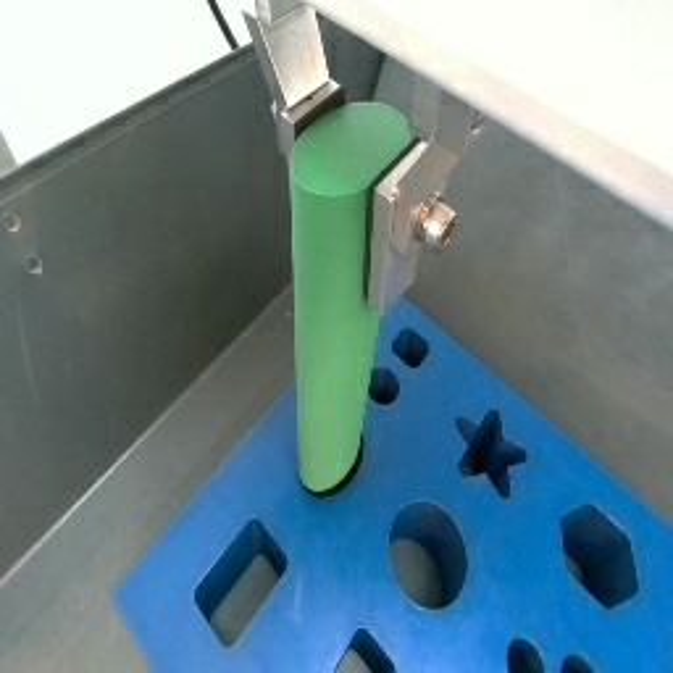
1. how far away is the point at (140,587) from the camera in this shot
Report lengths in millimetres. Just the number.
206
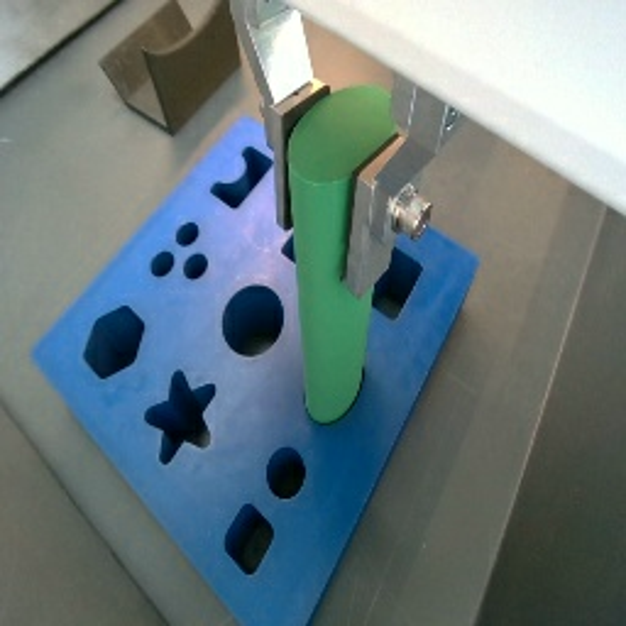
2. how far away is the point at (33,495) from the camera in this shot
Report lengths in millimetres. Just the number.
256
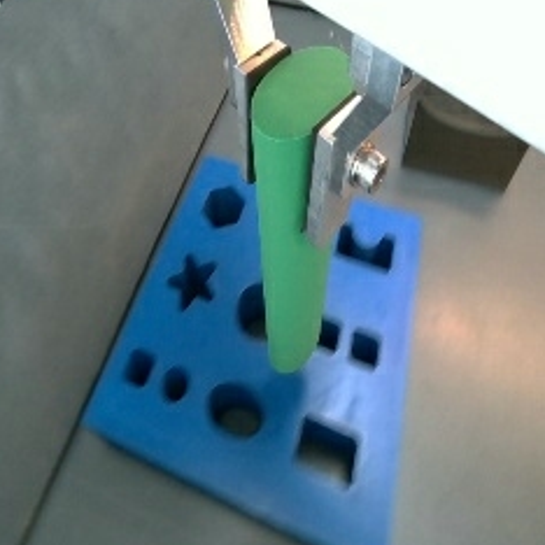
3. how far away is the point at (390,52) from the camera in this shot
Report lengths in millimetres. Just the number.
77
